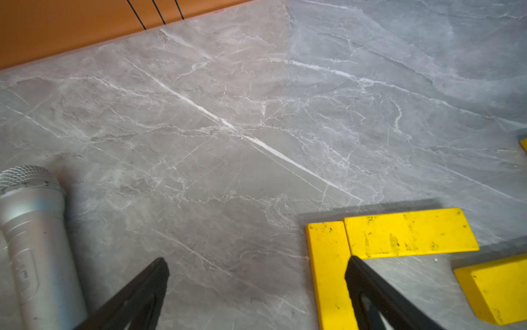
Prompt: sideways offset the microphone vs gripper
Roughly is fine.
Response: 15 centimeters to the left

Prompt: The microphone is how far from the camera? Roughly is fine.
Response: roughly 14 centimeters

